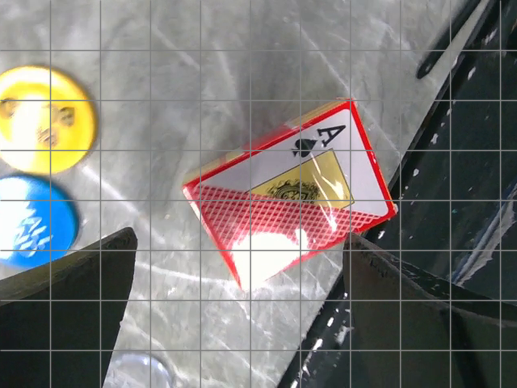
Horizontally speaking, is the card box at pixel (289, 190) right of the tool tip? Yes
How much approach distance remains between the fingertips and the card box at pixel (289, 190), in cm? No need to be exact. 3 cm
